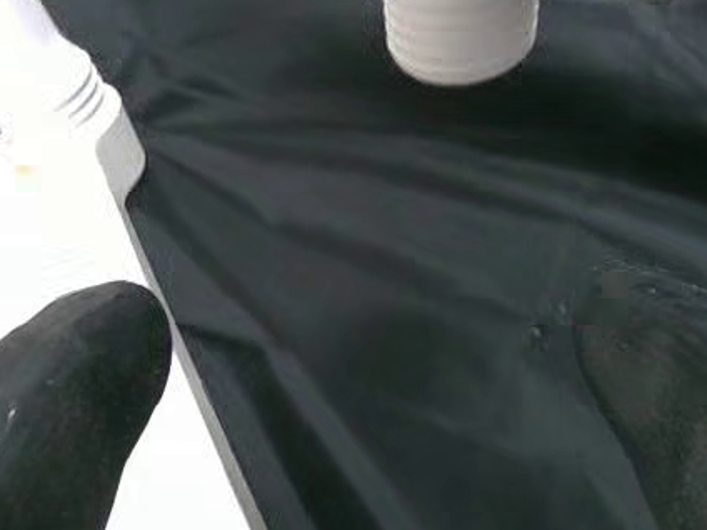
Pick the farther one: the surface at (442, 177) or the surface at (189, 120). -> the surface at (189, 120)
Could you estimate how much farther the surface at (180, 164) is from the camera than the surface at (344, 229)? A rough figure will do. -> 37 millimetres
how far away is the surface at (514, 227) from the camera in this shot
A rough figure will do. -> 230 millimetres
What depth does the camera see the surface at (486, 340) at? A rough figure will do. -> 206 millimetres
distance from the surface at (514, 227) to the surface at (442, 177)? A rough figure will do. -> 34 millimetres
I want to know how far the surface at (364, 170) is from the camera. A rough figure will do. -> 256 millimetres
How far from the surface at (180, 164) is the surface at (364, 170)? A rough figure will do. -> 79 millimetres
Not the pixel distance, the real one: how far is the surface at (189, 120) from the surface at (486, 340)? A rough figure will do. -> 167 millimetres
